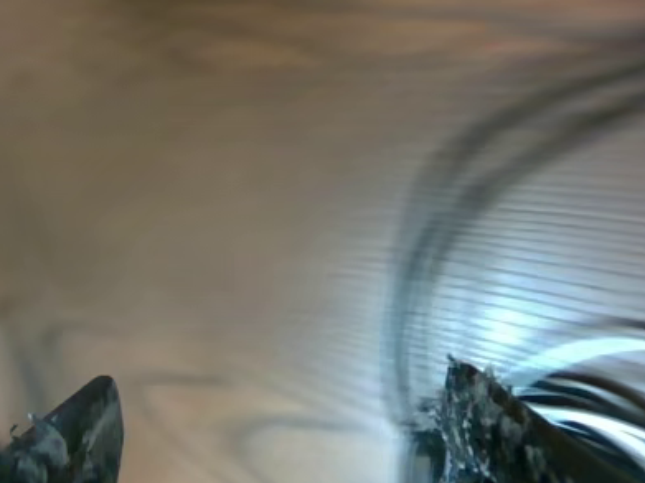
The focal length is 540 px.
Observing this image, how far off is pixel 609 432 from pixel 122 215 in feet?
0.938

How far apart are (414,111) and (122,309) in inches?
9.72

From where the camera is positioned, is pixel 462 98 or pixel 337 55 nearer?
pixel 462 98

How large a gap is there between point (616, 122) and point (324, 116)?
116mm

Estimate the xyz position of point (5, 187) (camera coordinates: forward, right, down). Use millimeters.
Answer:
(414, -260, -45)

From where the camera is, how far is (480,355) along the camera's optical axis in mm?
235

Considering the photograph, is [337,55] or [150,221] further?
[150,221]

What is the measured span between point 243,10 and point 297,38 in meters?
0.036

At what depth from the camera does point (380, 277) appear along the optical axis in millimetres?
251

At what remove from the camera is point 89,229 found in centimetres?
36.5

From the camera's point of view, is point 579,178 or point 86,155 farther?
point 86,155

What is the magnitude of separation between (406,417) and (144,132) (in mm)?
217

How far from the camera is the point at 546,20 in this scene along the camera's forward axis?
7.64 inches

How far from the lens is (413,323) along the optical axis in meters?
0.248

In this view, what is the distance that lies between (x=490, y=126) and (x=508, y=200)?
2.9 cm

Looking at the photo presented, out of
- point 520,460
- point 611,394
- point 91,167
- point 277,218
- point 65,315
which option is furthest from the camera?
point 65,315

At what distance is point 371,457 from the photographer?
27.7 cm

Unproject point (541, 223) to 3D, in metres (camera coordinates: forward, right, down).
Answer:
(0.210, 0.082, -0.007)

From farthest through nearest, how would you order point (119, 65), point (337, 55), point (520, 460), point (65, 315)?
point (65, 315)
point (119, 65)
point (337, 55)
point (520, 460)

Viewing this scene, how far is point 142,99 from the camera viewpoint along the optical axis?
12.14 inches

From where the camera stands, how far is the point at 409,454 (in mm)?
265

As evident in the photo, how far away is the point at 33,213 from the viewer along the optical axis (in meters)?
0.401

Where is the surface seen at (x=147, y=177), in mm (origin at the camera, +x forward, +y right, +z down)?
(321, -108, -40)
